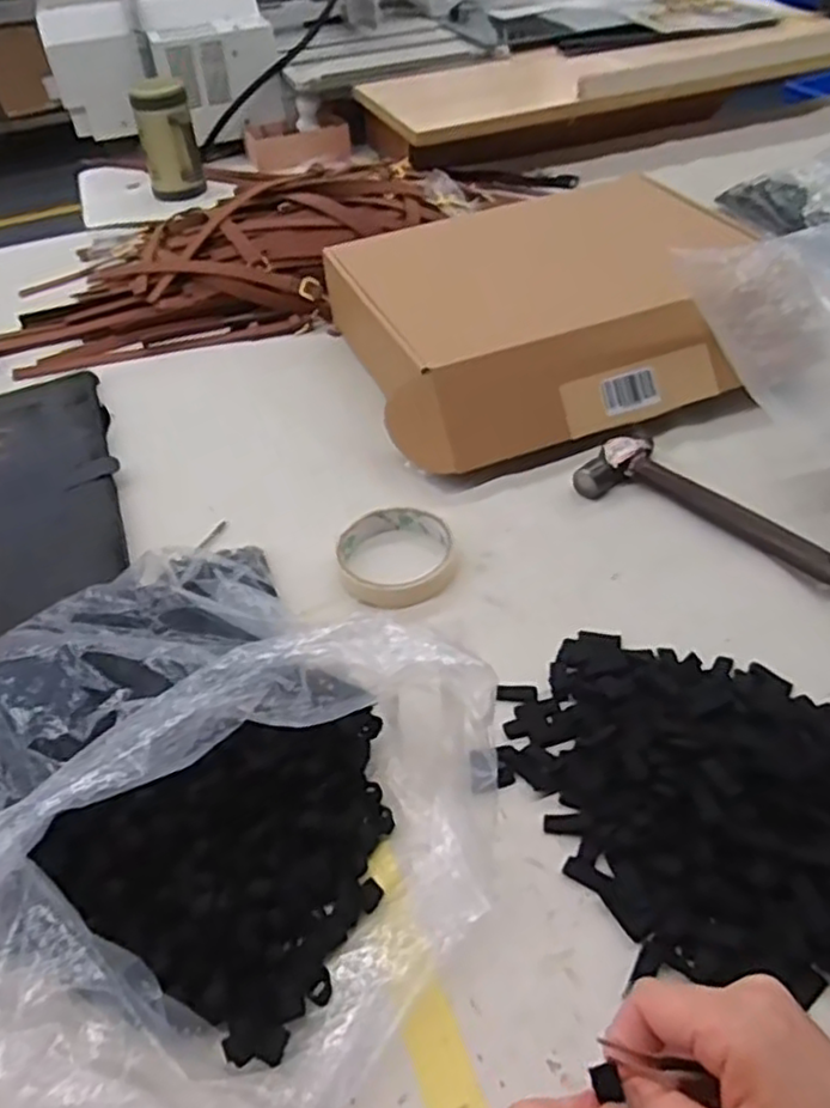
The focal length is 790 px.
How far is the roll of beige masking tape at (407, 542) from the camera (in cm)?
56.0
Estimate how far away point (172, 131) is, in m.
1.17
